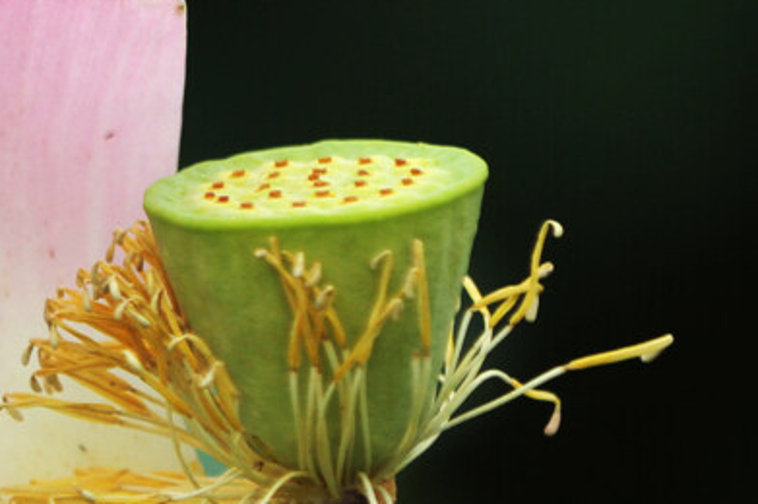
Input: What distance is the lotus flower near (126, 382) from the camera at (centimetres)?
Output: 37.0 centimetres
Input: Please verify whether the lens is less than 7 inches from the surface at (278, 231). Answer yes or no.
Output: no
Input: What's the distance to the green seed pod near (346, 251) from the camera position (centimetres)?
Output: 32.4 centimetres
